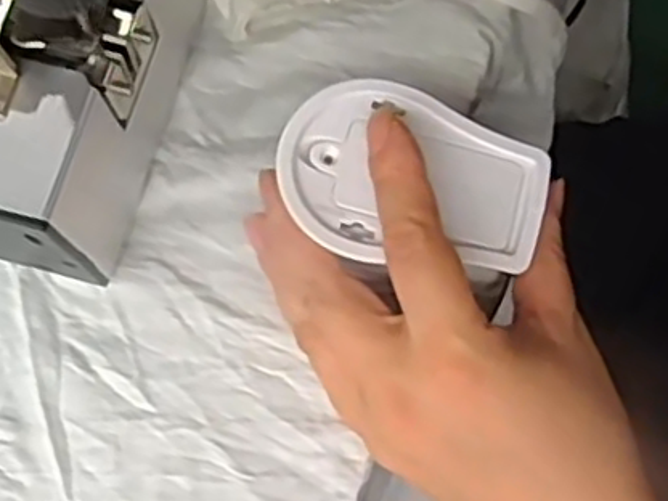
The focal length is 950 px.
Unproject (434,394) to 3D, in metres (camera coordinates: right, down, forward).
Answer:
(0.031, 0.044, 0.291)

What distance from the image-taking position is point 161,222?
367 millimetres

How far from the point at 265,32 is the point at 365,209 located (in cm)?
10.9

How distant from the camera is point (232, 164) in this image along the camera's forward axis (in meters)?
0.37

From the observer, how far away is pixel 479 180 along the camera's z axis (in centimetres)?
32.2

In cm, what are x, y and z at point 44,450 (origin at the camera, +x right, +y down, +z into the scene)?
(-10.4, 7.2, 34.4)

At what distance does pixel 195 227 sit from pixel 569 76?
0.63 m

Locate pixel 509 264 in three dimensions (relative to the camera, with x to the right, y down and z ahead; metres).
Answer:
(0.058, 0.004, 0.315)

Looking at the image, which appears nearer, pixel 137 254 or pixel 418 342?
pixel 418 342

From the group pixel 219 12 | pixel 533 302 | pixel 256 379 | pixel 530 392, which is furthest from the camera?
pixel 219 12

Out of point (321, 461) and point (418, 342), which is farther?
point (321, 461)

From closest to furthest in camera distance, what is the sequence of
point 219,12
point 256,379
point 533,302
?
point 533,302
point 256,379
point 219,12

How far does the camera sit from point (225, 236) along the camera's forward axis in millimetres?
366

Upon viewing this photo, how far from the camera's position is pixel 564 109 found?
91.5cm

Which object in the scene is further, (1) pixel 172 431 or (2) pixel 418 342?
(1) pixel 172 431

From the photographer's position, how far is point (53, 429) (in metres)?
0.35

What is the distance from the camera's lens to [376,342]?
0.993 feet

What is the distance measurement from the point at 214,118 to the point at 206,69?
20 millimetres

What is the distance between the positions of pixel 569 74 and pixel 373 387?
67.3cm

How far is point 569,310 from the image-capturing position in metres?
0.32

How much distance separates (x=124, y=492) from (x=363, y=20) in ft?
0.66

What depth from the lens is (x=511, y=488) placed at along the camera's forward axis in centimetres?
29.7

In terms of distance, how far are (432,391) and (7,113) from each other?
15.7 centimetres
